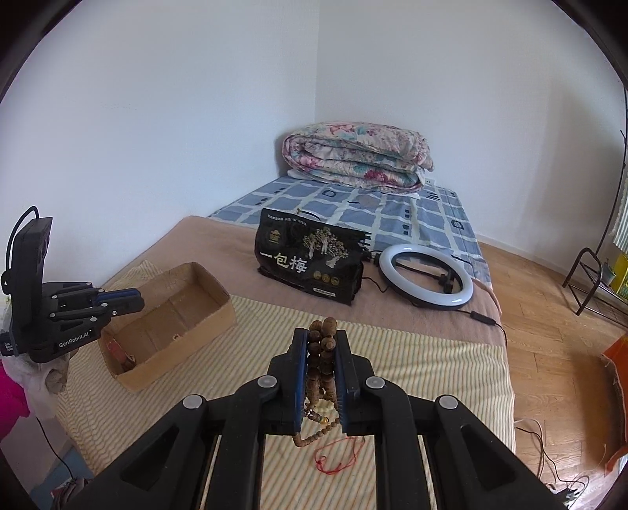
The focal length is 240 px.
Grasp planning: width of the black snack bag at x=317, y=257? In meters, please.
0.146 meters.
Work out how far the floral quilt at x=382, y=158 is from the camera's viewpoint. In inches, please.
39.9 inches.
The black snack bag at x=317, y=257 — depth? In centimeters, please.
47.9 centimeters.
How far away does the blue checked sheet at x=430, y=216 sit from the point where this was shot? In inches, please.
36.8 inches.
